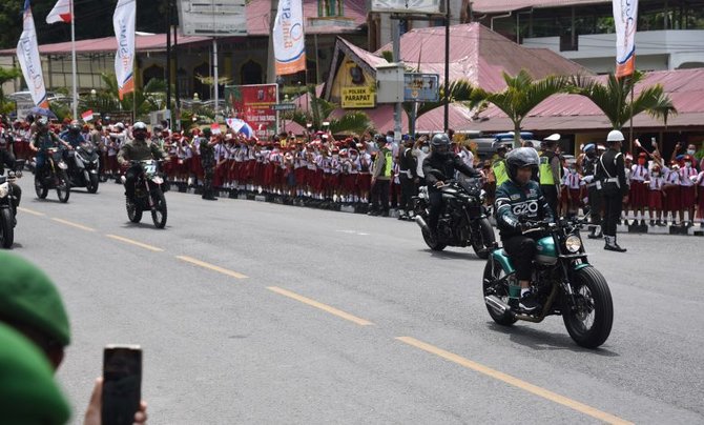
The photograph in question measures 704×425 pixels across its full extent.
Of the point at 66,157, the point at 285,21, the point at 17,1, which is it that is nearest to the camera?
the point at 66,157

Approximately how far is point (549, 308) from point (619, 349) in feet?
2.40

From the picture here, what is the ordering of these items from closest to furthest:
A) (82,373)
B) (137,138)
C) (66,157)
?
(82,373)
(137,138)
(66,157)

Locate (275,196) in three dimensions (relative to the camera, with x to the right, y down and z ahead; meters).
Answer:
(-1.95, -0.42, 27.98)

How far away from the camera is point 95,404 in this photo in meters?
2.44

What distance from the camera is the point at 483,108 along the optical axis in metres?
39.3

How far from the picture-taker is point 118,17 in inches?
1435

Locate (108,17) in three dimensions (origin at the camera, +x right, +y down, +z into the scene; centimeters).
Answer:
(-1733, -1389, 7794)

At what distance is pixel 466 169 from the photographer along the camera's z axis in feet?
50.4

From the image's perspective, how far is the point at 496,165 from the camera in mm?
21000

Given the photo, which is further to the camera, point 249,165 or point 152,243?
point 249,165

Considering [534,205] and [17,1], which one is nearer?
[534,205]

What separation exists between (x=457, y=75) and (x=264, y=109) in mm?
8343

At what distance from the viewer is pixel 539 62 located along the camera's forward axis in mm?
45844

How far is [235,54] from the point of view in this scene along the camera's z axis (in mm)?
65188

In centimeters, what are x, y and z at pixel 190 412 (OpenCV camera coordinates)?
(-103, 128, 702)

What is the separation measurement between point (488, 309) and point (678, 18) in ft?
157

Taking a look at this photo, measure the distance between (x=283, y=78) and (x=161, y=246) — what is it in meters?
41.6

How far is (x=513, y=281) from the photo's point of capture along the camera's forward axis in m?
9.84

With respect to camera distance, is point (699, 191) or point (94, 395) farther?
point (699, 191)

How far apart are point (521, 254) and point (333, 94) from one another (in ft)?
116

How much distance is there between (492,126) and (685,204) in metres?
19.4

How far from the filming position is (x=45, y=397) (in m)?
1.70
